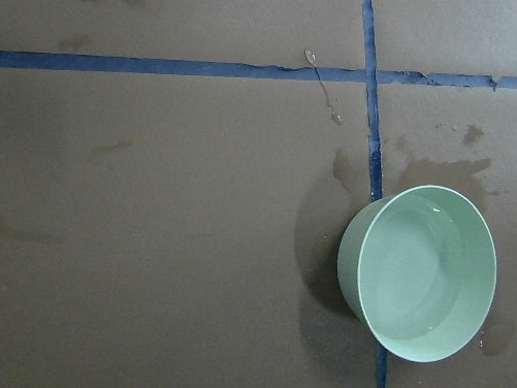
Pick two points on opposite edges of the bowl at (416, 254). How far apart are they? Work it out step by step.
Physical size: about 11.8 cm
Opposite edges: (348, 304), (494, 245)
Size in the image = sqrt((494 - 348)^2 + (304 - 245)^2) = 157 px
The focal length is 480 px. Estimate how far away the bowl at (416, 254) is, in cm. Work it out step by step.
Distance from the camera = focal length * physical size / size in the image = 480 * 11.8 / 157 = 36.1 cm
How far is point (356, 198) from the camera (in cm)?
36.3
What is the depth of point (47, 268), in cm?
28.7
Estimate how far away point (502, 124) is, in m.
0.42
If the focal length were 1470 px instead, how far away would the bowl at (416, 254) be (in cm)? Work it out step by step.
Distance from the camera = focal length * physical size / size in the image = 1470 * 11.8 / 157 = 110.5 cm
